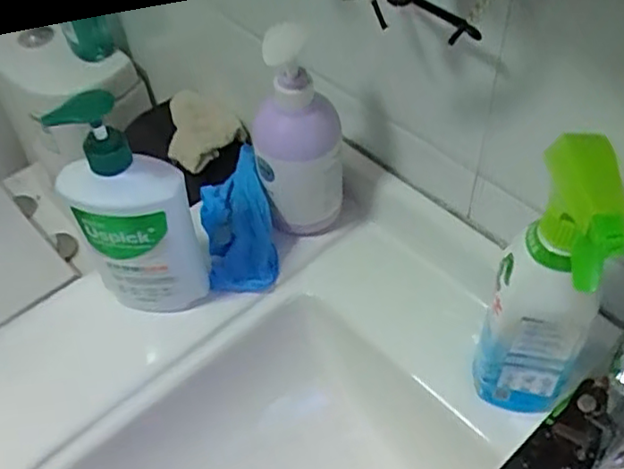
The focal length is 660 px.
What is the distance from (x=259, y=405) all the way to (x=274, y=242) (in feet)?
0.488

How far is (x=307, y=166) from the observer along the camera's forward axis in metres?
0.578

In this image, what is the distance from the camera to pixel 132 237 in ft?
1.648

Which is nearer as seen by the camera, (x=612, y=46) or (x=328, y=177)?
(x=612, y=46)

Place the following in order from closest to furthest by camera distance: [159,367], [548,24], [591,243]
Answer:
[591,243], [548,24], [159,367]

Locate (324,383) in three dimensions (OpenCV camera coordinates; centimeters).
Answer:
(1.0, 12.3, 54.7)

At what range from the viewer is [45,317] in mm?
629

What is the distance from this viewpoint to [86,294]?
59.8 cm

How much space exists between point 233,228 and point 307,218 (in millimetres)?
70

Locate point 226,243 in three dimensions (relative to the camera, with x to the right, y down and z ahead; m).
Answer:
(-0.077, 0.008, 0.594)

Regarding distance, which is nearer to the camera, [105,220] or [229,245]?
[105,220]

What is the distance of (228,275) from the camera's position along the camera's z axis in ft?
1.933

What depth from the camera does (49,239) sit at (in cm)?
122.1

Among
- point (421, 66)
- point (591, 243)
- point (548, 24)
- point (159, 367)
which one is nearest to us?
point (591, 243)

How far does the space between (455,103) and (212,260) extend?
24.9 cm

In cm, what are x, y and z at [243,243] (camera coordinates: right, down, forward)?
(-6.2, 0.8, 60.2)

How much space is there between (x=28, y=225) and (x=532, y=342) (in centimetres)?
101.0

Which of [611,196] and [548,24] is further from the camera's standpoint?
[548,24]

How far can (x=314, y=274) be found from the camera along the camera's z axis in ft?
2.036

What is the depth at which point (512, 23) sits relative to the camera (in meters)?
0.442

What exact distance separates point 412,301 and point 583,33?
0.883 ft

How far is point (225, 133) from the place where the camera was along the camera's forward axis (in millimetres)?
824

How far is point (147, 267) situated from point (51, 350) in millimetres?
177
